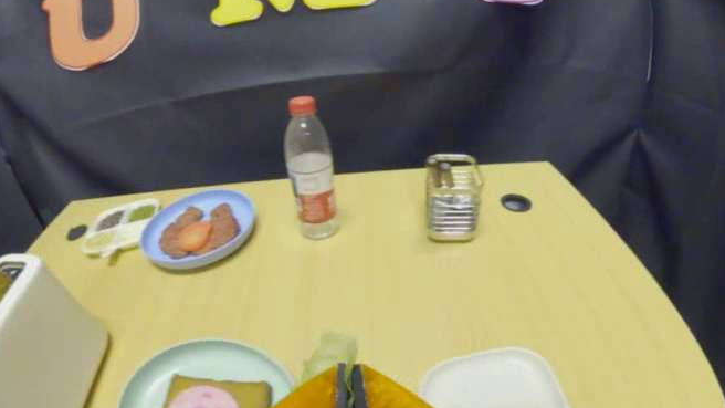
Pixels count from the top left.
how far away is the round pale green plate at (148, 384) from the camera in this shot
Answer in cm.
28.4 cm
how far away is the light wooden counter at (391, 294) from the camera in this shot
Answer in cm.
43.6 cm
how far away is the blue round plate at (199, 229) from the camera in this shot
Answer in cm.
53.7 cm
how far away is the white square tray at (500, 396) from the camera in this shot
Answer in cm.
27.6 cm
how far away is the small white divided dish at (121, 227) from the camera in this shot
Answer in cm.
56.4 cm
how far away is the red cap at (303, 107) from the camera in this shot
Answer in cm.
43.3 cm
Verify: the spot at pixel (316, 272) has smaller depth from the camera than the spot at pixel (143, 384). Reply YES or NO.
NO
